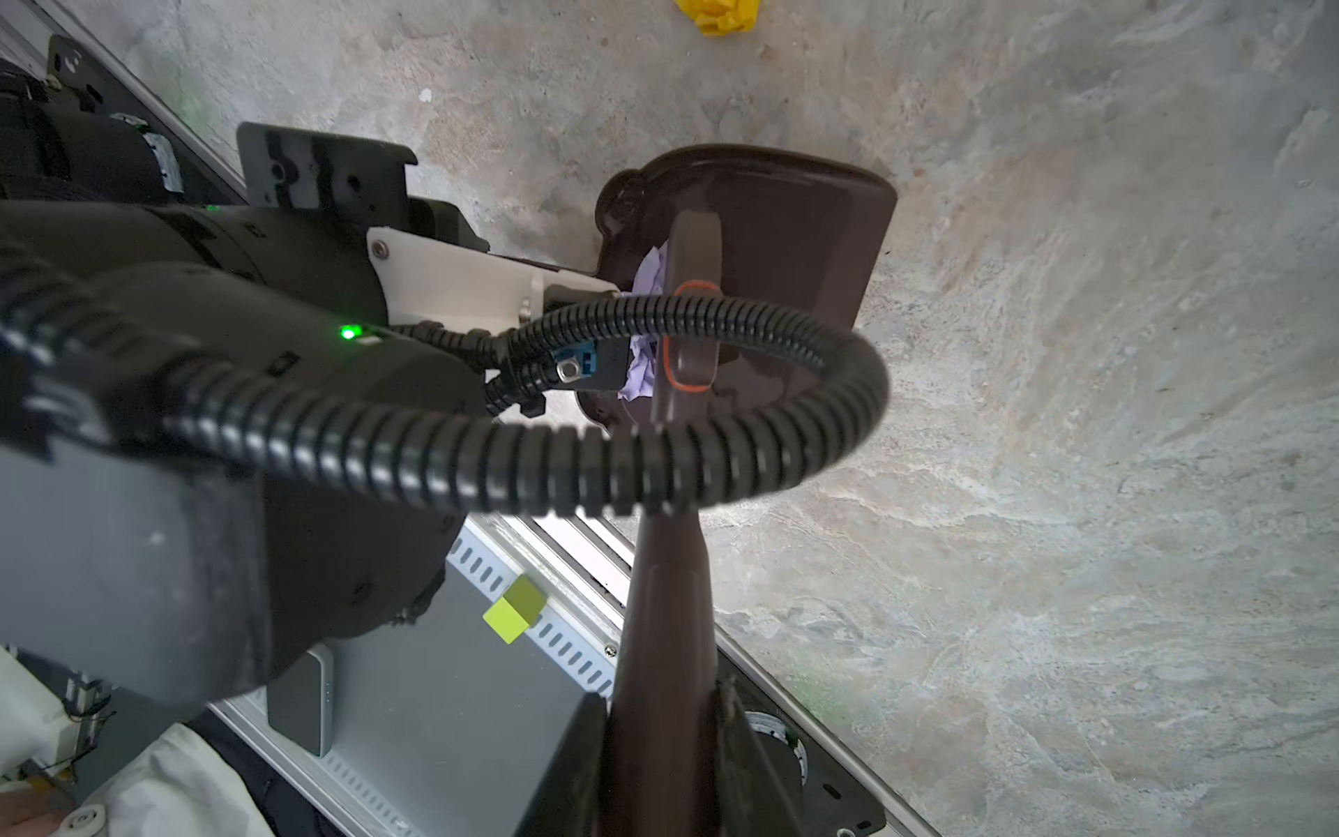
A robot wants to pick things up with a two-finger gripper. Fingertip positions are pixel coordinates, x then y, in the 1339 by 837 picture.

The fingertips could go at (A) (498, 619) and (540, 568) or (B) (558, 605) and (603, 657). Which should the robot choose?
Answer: A

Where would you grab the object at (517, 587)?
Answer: [[497, 571], [547, 627]]

